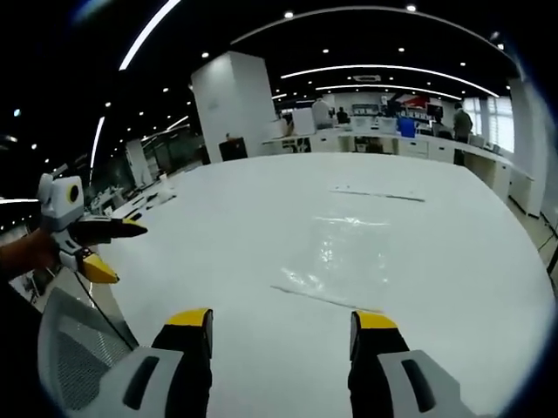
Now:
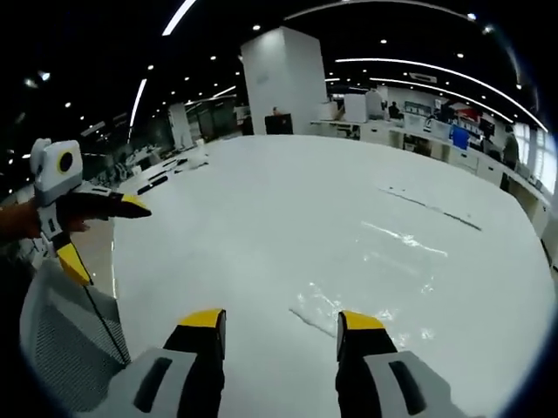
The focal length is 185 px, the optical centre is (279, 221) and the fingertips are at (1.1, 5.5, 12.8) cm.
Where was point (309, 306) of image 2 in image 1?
[288, 281]
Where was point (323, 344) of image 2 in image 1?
[306, 305]
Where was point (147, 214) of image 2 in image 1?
[144, 231]
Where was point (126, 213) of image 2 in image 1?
[127, 233]
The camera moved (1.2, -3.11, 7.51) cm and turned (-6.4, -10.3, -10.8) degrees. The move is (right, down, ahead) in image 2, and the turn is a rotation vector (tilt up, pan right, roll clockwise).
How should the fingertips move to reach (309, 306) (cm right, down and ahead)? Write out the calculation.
Same point in image 1: (288, 281)
Lens distortion: too large to triangulate
Estimated depth ~ 19.6 cm
Right of the camera ~ 3.5 cm
Down from the camera ~ 9.8 cm
Offset = (right, down, depth) - fingertips = (3.5, 9.8, 19.6) - (1.1, 5.5, 12.8) = (2.4, 4.3, 6.8) cm
If I closed now, would that point be between the fingertips? no
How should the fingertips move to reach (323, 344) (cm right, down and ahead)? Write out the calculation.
Same point in image 1: (306, 305)
Lens distortion: too large to triangulate
Estimated depth ~ 15.4 cm
Right of the camera ~ 4.5 cm
Down from the camera ~ 12.5 cm
Offset = (right, down, depth) - fingertips = (4.5, 12.5, 15.4) - (1.1, 5.5, 12.8) = (3.4, 7.0, 2.6) cm
If I closed now, would that point be between the fingertips? no
